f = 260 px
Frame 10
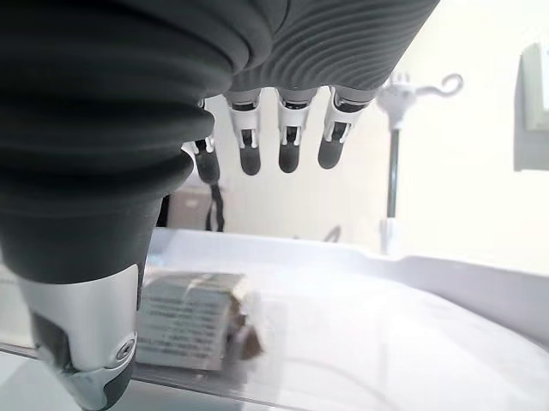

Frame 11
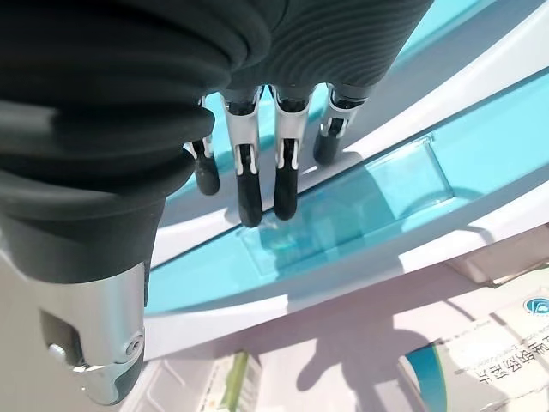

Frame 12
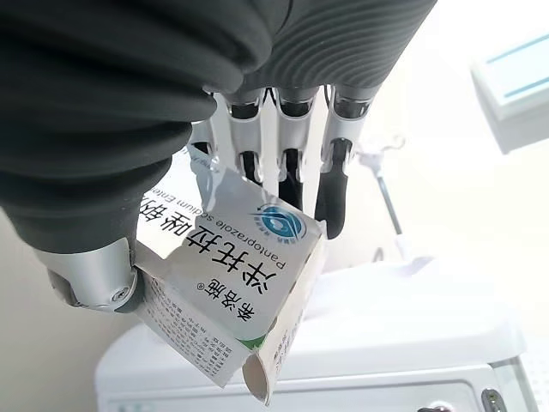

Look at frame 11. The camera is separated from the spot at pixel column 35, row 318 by 0.376 m.
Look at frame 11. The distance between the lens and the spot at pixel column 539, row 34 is 0.098 m.
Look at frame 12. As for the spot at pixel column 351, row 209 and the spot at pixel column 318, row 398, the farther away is the spot at pixel column 351, row 209.
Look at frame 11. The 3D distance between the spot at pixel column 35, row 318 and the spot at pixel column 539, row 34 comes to 0.568 m.
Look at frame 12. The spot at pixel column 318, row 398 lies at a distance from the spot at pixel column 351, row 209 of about 0.666 m.
